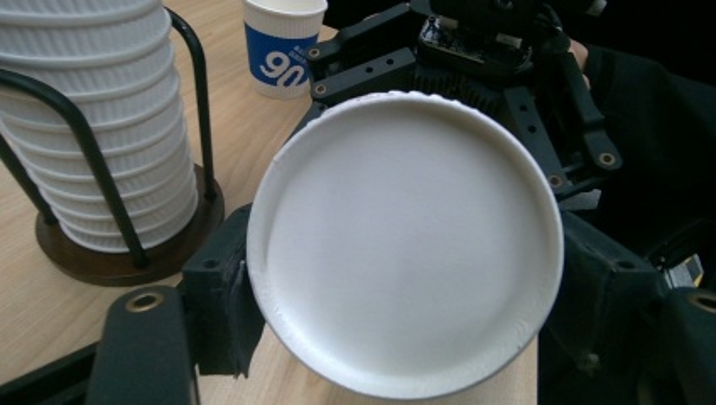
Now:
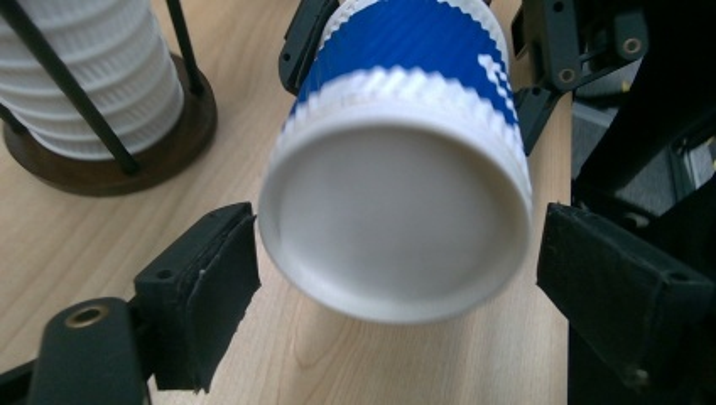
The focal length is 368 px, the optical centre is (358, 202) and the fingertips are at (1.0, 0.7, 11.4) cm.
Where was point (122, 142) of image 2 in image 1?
[139, 239]
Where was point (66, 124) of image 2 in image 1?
[96, 222]
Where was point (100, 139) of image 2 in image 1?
[122, 235]
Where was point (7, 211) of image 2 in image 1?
[20, 294]
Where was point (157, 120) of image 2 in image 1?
[173, 222]
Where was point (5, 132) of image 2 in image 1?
[37, 222]
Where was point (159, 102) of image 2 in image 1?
[178, 207]
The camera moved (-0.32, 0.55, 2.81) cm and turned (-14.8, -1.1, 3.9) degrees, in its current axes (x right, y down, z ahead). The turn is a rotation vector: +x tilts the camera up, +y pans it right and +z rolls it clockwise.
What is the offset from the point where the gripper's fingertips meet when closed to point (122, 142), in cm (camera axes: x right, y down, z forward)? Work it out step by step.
Match in image 1: (139, 239)
Lens distortion: small
Without the rotation = (139, 239) rotated by (14.8, 1.1, -3.9) degrees = (148, 158)
Disparity in x = 148 - 122 = 26 px
Pixels from centre = 148 - 358 = -210 px
Depth = (focal length * move right - pixels from centre * move ahead) / disparity = (368 * (-0.32) - (-210) * 2.81) / 26 = (-117.76 - (-590.1)) / 26 = 472.34 / 26 = 18.2 cm
Right of the camera = (x - centre x) * depth / focal length = (122 - 358) * 18.2 / 368 = -11.7 cm
Down from the camera = (y - centre y) * depth / focal length = (142 - 202) * 18.2 / 368 = -3.0 cm
Offset = (right, down, depth) - fingertips = (-11.7, -3.0, 18.2) - (1.0, 0.7, 11.4) = (-12.7, -3.7, 6.8) cm
Would closing now pinch that exact spot? no
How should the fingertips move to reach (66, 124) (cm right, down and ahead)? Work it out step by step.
Match in image 1: (96, 222)
Lens distortion: small
Without the rotation = (96, 222) rotated by (14.8, 1.1, -3.9) degrees = (102, 144)
Disparity in x = 102 - 66 = 36 px
Pixels from centre = 102 - 358 = -256 px
Depth = (focal length * move right - pixels from centre * move ahead) / disparity = (368 * (-0.32) - (-256) * 2.81) / 36 = (-117.76 - (-719.36)) / 36 = 601.6 / 36 = 16.7 cm
Right of the camera: about -13.4 cm
Down from the camera: about -3.6 cm
Offset = (right, down, depth) - fingertips = (-13.4, -3.6, 16.7) - (1.0, 0.7, 11.4) = (-14.4, -4.3, 5.3) cm
Would closing now pinch that exact spot? no
